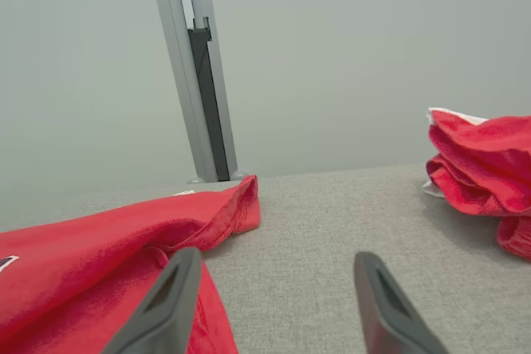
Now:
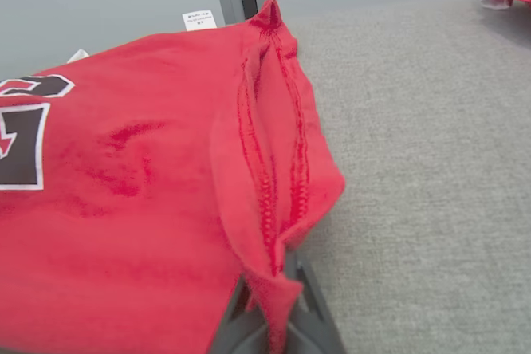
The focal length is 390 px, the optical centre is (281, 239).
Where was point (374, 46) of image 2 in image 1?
[324, 239]
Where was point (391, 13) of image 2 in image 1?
[342, 193]
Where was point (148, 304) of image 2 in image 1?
out of view
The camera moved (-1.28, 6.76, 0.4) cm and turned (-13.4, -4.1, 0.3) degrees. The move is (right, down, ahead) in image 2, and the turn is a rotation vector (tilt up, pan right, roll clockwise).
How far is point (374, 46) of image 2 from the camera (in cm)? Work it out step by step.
Same point in image 1: (324, 239)
Lens distortion: small
Corrected for the turn = (324, 239) rotated by (13.4, 4.1, -0.3) degrees = (354, 145)
Shift in y = 145 - 46 = 99 px
Pixels from centre = 145 - 239 = -94 px
Depth = (focal length * move down - pixels from centre * move ahead) / shift = (390 * 6.76 - (-94) * 0.4) / 99 = (2636.4 - (-37.6)) / 99 = 2674 / 99 = 27.0 cm
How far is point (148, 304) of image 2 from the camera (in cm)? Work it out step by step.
Same point in image 1: out of view, so can't triangulate
Estimated depth: about 13.6 cm
